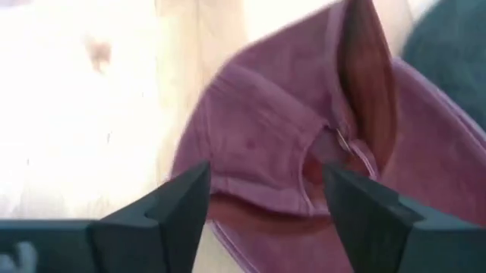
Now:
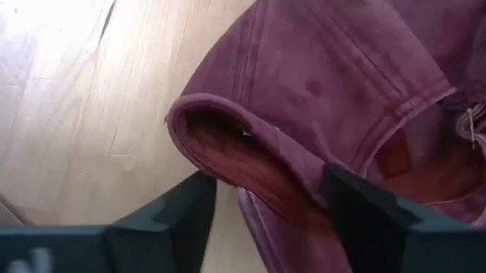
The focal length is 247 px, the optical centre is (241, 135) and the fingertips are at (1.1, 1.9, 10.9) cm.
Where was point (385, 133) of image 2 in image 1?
[299, 159]
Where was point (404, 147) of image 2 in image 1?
[316, 162]
